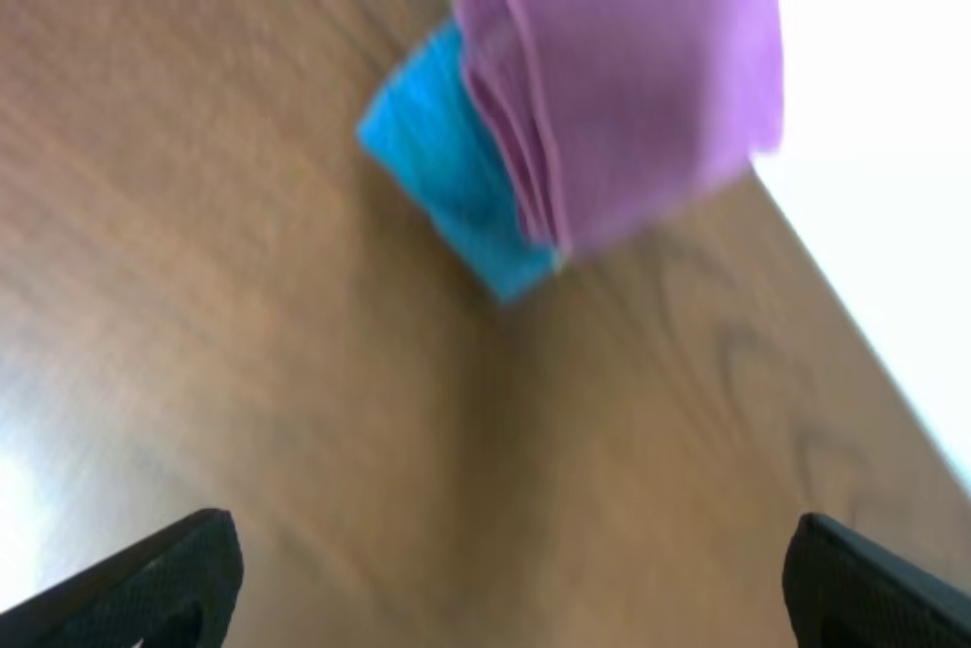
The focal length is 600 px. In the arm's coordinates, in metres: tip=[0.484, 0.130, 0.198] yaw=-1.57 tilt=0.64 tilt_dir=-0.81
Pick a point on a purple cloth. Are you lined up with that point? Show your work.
Purple cloth: at (626, 92)
Where the gripper would land, going straight down: (294, 387)
Offset right in the picture ≈ 0.107 m
Offset up in the picture ≈ 0.122 m
Picture right, in the arm's axes = (cos(yaw), sin(yaw)) = (cos(-1.57), sin(-1.57)) = (0.001, -1.000)
Picture up, in the arm's axes = (-sin(yaw), cos(yaw)) = (1.000, 0.001)
Move = offset right × picture right + offset up × picture up = 0.107 × (0.001, -1.000) + 0.122 × (1.000, 0.001) = (0.122, -0.107) m
Goal = tip + move = (0.484, 0.130) + (0.122, -0.107) = (0.606, 0.023) m
Length of the move = √(0.122² + (-0.107)²) = 0.162 m
Lined up (within 0.02 m)? 0.162 ≥ 0.02, so no
